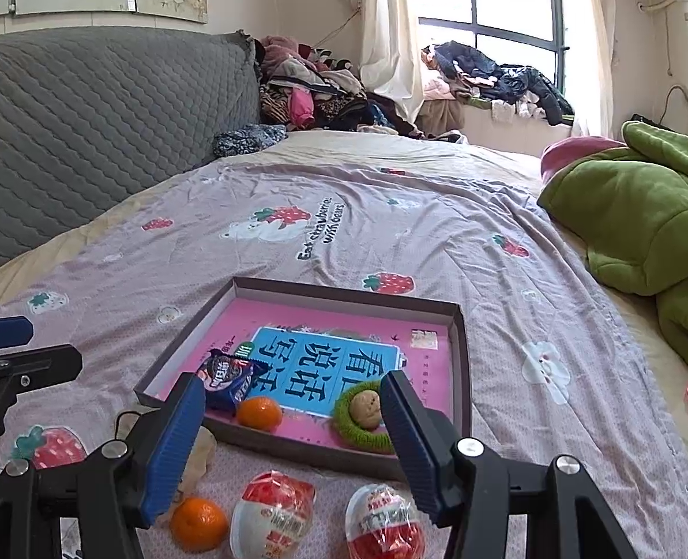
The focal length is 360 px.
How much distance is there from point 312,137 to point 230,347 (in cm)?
138.0

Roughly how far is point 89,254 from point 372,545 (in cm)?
65.8

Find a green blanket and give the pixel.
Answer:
[668,258]

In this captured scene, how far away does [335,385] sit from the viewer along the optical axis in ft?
1.117

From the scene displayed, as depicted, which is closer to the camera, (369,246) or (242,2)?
(369,246)

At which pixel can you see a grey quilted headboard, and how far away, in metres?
(38, 130), 0.555 metres

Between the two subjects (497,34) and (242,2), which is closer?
(242,2)

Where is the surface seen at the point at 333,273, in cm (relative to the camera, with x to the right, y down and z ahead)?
(-1.6, -0.9, 53.2)

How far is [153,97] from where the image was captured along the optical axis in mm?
954

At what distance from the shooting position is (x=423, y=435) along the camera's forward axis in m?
0.084

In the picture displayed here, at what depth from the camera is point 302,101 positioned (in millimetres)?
1757

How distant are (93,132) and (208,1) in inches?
52.33

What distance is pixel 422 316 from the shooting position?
0.429 m

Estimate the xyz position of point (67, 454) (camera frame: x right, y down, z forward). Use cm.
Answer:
(-24.9, 16.4, 22.2)

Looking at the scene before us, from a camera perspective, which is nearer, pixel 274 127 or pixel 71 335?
pixel 71 335

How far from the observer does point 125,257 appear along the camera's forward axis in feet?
1.794

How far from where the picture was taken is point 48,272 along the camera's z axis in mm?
481

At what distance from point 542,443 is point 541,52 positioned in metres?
3.653

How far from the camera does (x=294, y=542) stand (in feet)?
0.566
